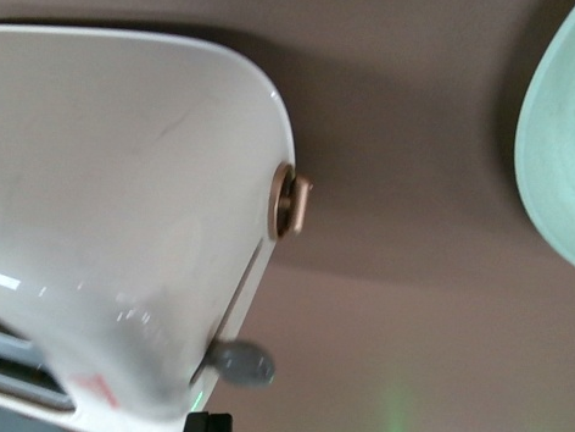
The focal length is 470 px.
nearer the camera, the toaster button or the round beige knob ... The toaster button.
the toaster button length estimate ... 3 centimetres.
the toaster button physical width ... 2 centimetres.
